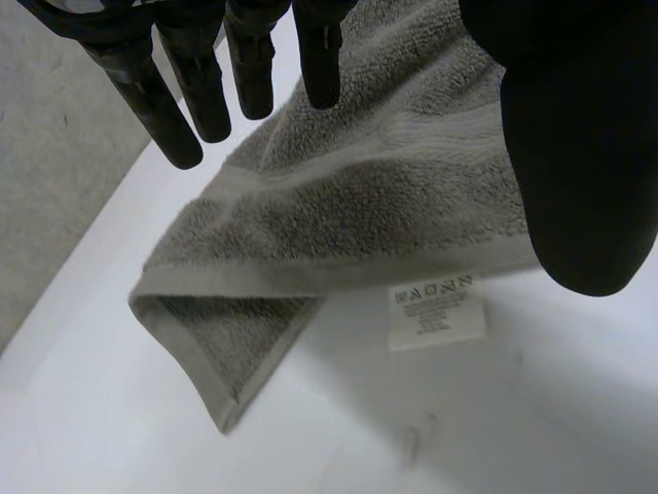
What is the maximum extent of the white label @ x=437, y=312? Reply in plain English.

Lengthwise, the white label @ x=437, y=312 comes in at around 4.3 centimetres.

